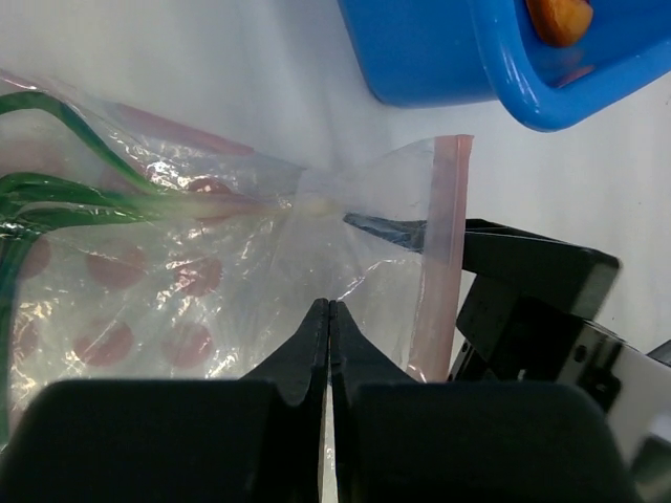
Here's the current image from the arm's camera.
1. closest to cam between the zip strip at (446, 241) and the spot at pixel (206, 309)?
The zip strip at (446, 241)
2. Does the onion at (63, 194) fall at a range of less than 18 inches from the camera? Return a boolean.
True
3. Estimate the distance that separates the onion at (63, 194) and the spot at pixel (293, 31). (Unit: inches)
6.1 inches
4. Camera-to-spot at pixel (571, 86) range in inches?
7.0 inches
5. The spot at pixel (108, 132) vs the spot at pixel (293, 31): is the first one nearer the camera? Return a boolean.
True
